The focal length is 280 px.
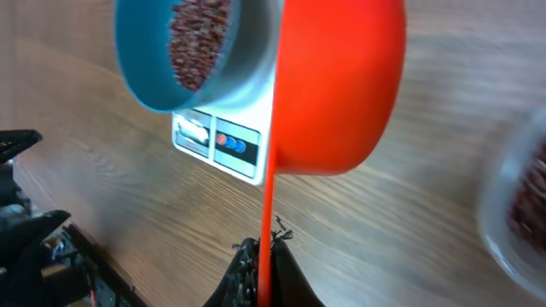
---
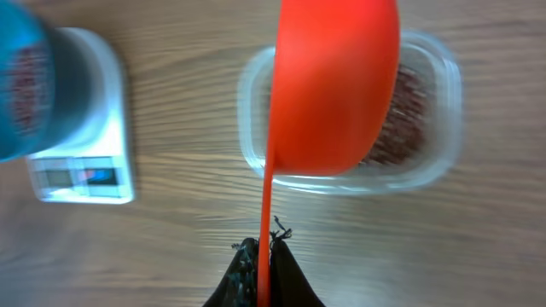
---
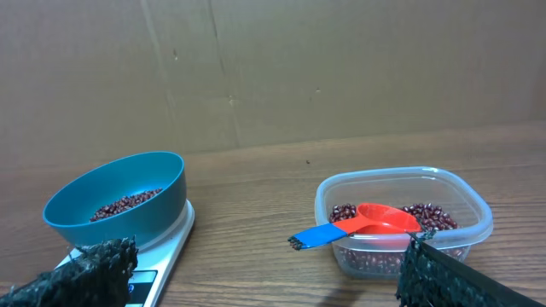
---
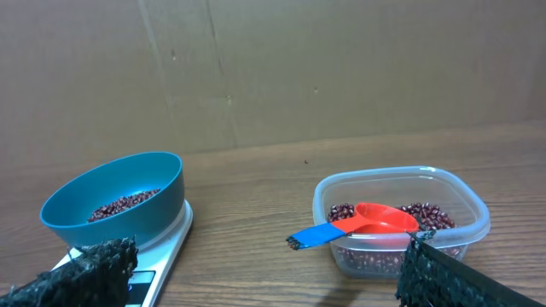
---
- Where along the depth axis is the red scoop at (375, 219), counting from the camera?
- About 28.0cm.
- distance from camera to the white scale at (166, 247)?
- Estimated at 34.7cm.
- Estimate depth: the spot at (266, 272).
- Its depth is about 31.7cm.
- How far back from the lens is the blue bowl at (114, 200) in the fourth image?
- Looks like 41.3cm.
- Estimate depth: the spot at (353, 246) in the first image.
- Close to 26.4cm.
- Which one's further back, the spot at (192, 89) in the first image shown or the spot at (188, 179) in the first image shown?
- The spot at (188, 179) in the first image shown is more distant.
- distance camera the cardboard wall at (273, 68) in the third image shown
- It's roughly 57.5cm from the lens.
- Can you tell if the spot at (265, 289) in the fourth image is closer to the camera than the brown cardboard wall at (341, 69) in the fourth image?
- yes
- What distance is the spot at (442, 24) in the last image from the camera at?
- It's roughly 50.8cm from the lens.
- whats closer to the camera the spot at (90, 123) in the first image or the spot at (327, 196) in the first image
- Should be the spot at (327, 196) in the first image.
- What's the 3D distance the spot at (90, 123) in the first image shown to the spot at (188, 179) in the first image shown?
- They're about 29.8cm apart.
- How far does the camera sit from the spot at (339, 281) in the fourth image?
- Looks like 29.1cm.
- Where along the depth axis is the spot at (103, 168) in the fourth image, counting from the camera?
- About 40.4cm from the camera.
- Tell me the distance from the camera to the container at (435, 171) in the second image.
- Maybe 25.5cm.
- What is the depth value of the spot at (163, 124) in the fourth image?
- Approximately 65.5cm.
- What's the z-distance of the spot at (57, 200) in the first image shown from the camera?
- Estimated at 66.4cm.
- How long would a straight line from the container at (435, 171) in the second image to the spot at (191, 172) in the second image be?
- 25.9cm or so.
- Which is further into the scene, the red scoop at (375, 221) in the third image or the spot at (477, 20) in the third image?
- The spot at (477, 20) in the third image, it's more distant.
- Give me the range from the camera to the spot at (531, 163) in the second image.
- I'd estimate 23.5cm.
